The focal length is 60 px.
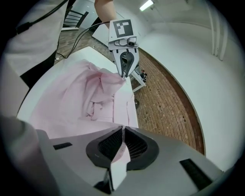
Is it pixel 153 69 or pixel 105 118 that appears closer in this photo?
pixel 105 118

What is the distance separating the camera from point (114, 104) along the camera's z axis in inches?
12.54

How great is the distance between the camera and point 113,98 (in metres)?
0.332

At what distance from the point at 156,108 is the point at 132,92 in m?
0.926

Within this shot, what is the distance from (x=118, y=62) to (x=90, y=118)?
225 mm

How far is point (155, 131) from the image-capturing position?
3.353ft

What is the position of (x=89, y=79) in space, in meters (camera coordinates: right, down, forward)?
(-0.163, -0.090, 0.245)

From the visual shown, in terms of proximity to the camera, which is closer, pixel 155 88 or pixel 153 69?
pixel 155 88

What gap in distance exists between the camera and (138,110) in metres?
1.515

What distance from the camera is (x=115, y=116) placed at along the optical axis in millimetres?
287

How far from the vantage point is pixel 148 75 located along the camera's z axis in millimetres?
1618

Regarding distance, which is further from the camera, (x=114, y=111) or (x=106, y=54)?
(x=106, y=54)

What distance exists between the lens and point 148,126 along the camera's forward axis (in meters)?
1.159

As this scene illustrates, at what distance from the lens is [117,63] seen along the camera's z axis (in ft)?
0.606

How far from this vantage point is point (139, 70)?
1238mm

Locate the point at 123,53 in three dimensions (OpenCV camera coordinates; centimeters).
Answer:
(-0.2, -16.2, 17.5)

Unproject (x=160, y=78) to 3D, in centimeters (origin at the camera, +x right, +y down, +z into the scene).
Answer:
(96.1, -54.9, 132.3)

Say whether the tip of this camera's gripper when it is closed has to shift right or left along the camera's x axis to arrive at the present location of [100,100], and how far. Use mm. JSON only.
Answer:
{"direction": "left", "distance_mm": 98}

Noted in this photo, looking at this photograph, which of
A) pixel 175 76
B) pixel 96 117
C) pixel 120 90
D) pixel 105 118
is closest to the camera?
pixel 96 117

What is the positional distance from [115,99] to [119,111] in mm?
76

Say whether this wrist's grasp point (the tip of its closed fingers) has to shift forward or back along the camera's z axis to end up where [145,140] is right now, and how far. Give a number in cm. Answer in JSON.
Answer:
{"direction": "back", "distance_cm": 5.1}

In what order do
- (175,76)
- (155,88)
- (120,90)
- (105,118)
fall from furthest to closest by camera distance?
1. (155,88)
2. (175,76)
3. (120,90)
4. (105,118)

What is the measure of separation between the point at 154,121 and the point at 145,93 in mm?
764

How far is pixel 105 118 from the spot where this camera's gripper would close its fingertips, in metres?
0.161

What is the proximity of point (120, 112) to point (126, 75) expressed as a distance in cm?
20.5

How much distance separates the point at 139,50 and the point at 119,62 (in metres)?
3.481

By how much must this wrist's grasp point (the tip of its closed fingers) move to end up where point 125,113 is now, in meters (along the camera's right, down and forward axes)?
(0.016, 0.040, 0.242)
